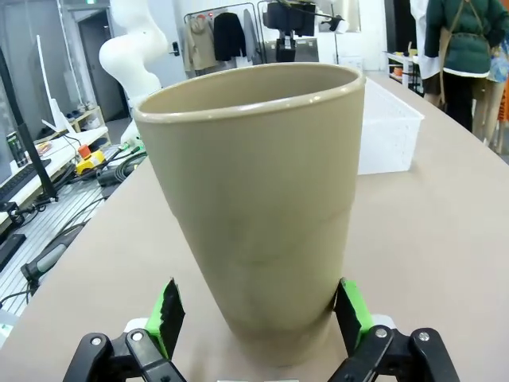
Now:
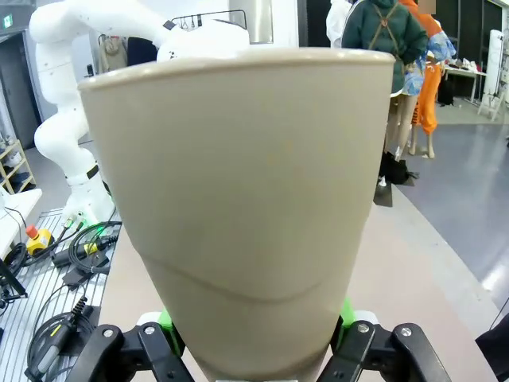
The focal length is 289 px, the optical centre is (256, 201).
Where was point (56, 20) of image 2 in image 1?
out of view
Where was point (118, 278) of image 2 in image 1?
[149, 165]
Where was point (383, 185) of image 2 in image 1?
hidden
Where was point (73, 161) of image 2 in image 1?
[137, 81]
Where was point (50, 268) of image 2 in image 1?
[94, 187]
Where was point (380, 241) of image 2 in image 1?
[470, 154]
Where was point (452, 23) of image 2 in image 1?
out of view
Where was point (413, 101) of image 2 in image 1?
[500, 89]
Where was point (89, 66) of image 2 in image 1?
[175, 43]
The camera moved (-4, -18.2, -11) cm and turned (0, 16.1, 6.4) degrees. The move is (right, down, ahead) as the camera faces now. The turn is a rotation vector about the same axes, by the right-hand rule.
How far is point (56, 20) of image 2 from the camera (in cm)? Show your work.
Same point in image 1: out of view, so can't triangulate
Depth ≈ 46.3 cm
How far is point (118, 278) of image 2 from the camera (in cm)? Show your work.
Same point in image 1: (149, 165)
Lens distortion: too large to triangulate
Depth ≈ 50.1 cm
